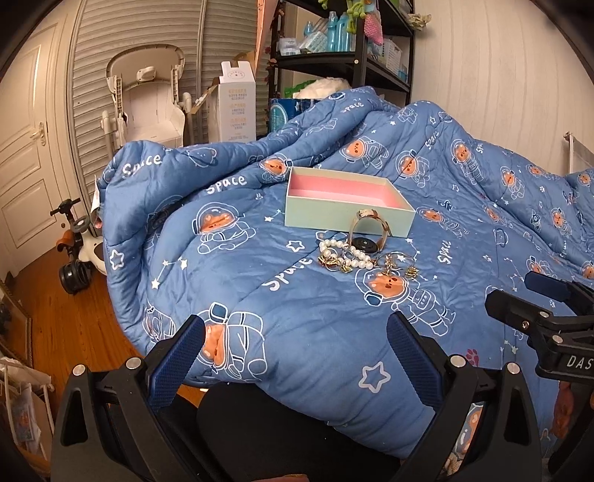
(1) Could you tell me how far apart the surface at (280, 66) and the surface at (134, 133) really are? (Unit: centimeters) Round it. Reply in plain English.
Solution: About 85 cm apart.
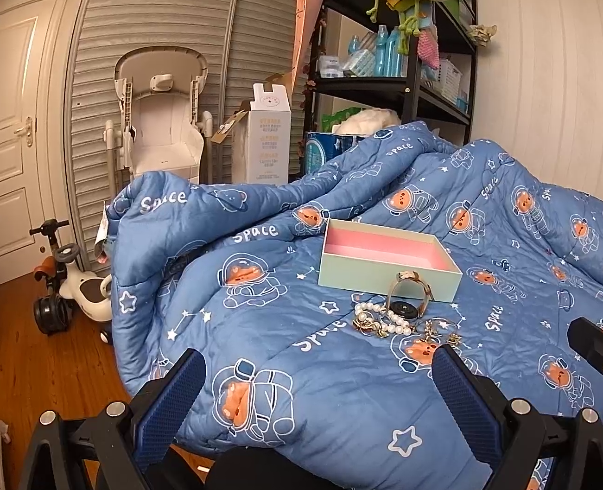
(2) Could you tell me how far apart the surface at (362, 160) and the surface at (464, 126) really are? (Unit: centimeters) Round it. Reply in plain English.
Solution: About 111 cm apart.
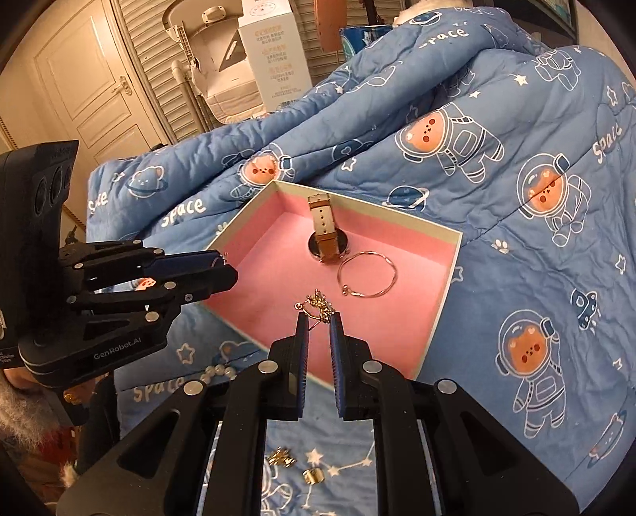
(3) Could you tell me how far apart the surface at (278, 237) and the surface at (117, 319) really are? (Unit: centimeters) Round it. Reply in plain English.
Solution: About 20 cm apart.
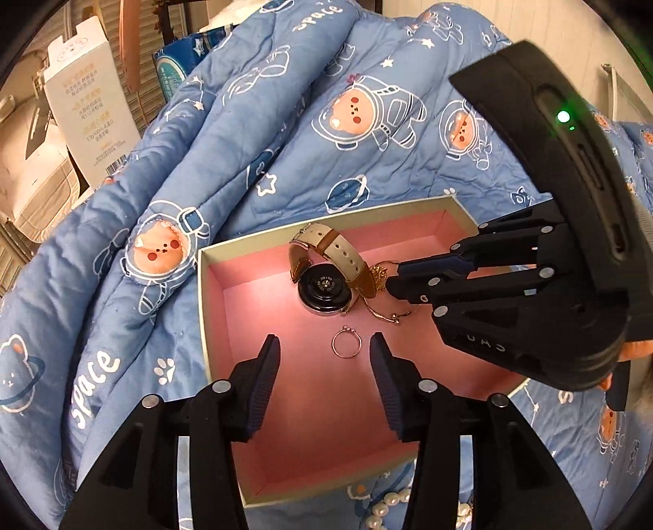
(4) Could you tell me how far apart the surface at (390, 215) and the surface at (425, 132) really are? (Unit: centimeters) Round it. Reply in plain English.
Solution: About 13 cm apart.
